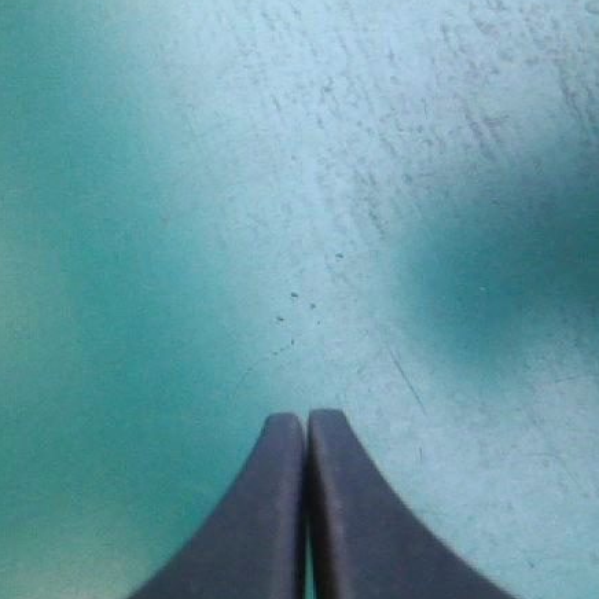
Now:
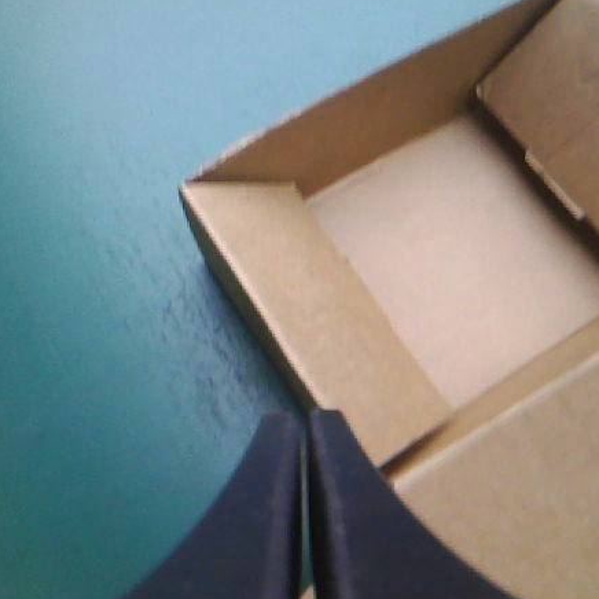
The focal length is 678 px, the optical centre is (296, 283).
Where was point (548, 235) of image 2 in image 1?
out of view
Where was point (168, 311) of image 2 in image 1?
[325, 95]
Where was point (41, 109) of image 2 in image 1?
out of view
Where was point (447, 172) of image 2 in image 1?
out of view
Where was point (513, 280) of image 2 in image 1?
out of view
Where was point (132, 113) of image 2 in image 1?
out of view
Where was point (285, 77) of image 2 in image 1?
out of view
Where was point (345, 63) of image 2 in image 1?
out of view
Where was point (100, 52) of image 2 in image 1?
out of view
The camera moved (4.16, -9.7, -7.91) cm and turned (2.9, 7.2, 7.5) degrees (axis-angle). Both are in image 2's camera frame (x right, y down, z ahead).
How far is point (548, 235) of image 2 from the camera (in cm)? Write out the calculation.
In image 1: out of view, so can't triangulate
Depth ~ 45.5 cm
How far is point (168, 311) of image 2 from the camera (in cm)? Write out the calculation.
In image 1: (325, 95)
Lens distortion: small
Without the rotation = (325, 95) rotated by (-2.9, -7.2, -7.5) degrees = (218, 134)
Disparity in y = 134 - 311 = -177 px
Pixels from centre = 134 - 283 = -149 px
Depth = (focal length * move down - pixels from centre * move ahead) / disparity = (678 * (-9.7) - (-149) * (-7.91)) / (-177) = (-6576.6 - 1178.59) / (-177) = -7755.19 / (-177) = 43.8 cm
